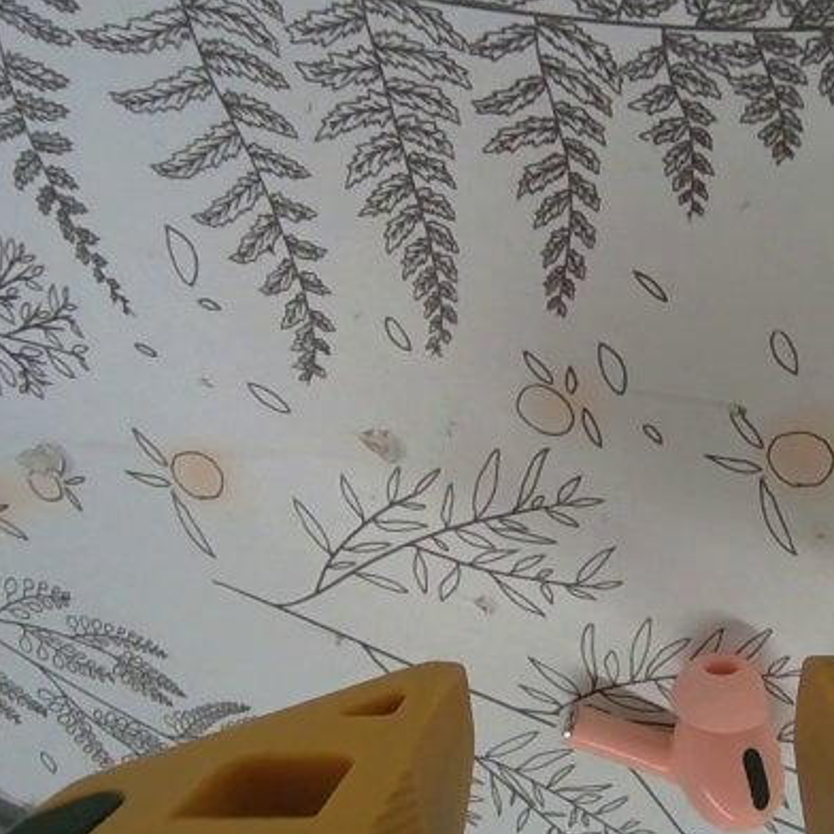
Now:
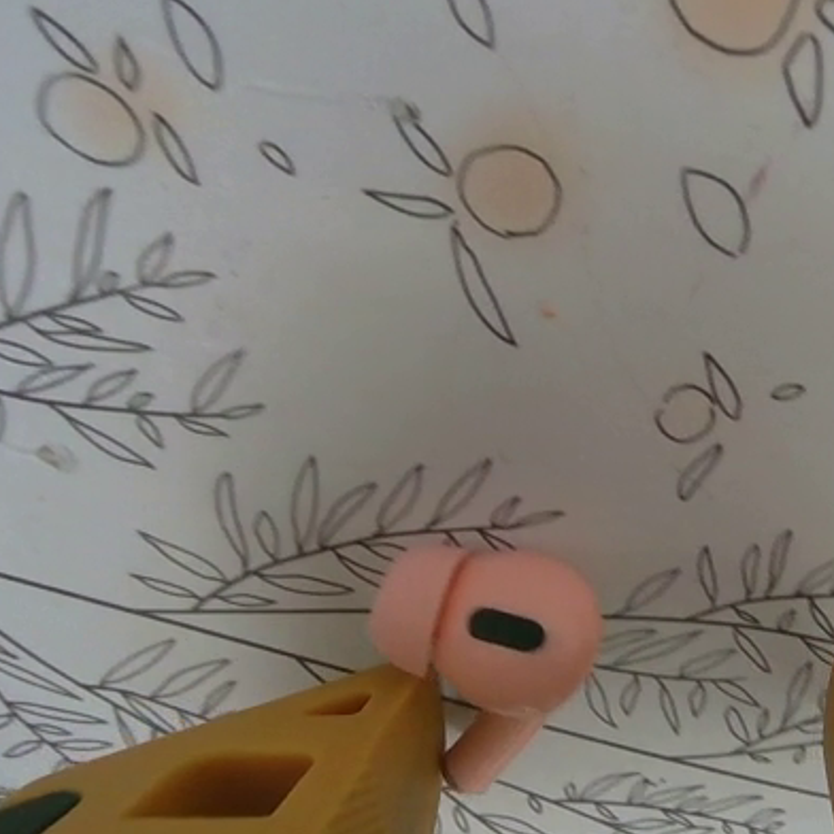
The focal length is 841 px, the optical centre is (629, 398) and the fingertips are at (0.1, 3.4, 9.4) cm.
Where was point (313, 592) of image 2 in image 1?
[637, 708]
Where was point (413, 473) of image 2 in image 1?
[717, 633]
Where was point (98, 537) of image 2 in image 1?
[503, 658]
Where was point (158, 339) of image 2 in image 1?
[562, 537]
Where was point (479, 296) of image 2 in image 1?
[774, 522]
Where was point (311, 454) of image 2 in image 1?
[649, 615]
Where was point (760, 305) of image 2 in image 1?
out of view
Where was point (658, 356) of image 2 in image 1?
out of view
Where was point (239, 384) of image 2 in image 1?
[608, 567]
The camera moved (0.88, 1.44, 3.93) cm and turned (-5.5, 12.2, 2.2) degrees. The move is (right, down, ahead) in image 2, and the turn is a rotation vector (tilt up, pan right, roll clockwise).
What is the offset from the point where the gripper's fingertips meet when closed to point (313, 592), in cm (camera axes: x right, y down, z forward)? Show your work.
Same point in image 1: (637, 708)
Lens distortion: small
With the camera's turn undone = (637, 708) rotated by (5.5, -12.2, -2.2) degrees = (468, 627)
Parallax in x = 468 - 313 = 155 px
Pixels from centre = 468 - 629 = -161 px
Depth = (focal length * move right - pixels from centre * move ahead) / parallax = (841 * 0.88 - (-161) * 3.93) / 155 = (740.08 - (-632.73)) / 155 = 1372.81 / 155 = 8.9 cm
Right of the camera = (x - centre x) * depth / focal length = (313 - 629) * 8.9 / 841 = -3.3 cm
Down from the camera = (y - centre y) * depth / focal length = (592 - 398) * 8.9 / 841 = 2.1 cm
From the fingertips = (right, down, depth) - fingertips = (-3.3, 2.1, 8.9) - (0.1, 3.4, 9.4) = (-3.4, -1.3, -0.5) cm
If I closed now, would that point be between the fingertips? maybe
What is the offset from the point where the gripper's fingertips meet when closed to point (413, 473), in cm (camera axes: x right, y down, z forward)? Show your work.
Same point in image 1: (717, 633)
Lens distortion: small
With the camera's turn undone = (717, 633) rotated by (5.5, -12.2, -2.2) degrees = (544, 548)
Parallax in x = 544 - 413 = 131 px
Pixels from centre = 544 - 629 = -85 px
Depth = (focal length * move right - pixels from centre * move ahead) / parallax = (841 * 0.88 - (-85) * 3.93) / 131 = (740.08 - (-334.05)) / 131 = 1074.13 / 131 = 8.2 cm
Right of the camera = (x - centre x) * depth / focal length = (413 - 629) * 8.2 / 841 = -2.1 cm
Down from the camera = (y - centre y) * depth / focal length = (473 - 398) * 8.2 / 841 = 0.7 cm
From the fingertips = (right, down, depth) - fingertips = (-2.1, 0.7, 8.2) - (0.1, 3.4, 9.4) = (-2.2, -2.7, -1.2) cm
If I closed now, would that point be between the fingertips? no
